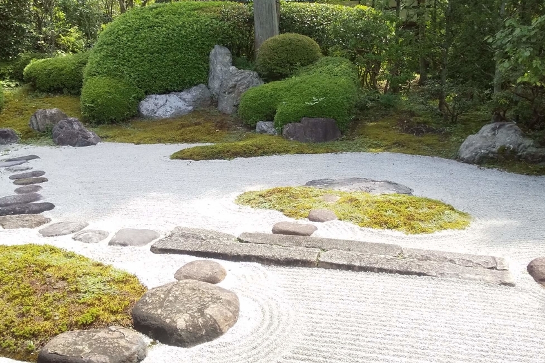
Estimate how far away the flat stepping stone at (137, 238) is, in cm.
384.8
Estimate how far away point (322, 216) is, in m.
4.398
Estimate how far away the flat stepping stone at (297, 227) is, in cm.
403.1
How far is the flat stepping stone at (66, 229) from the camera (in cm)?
404.3
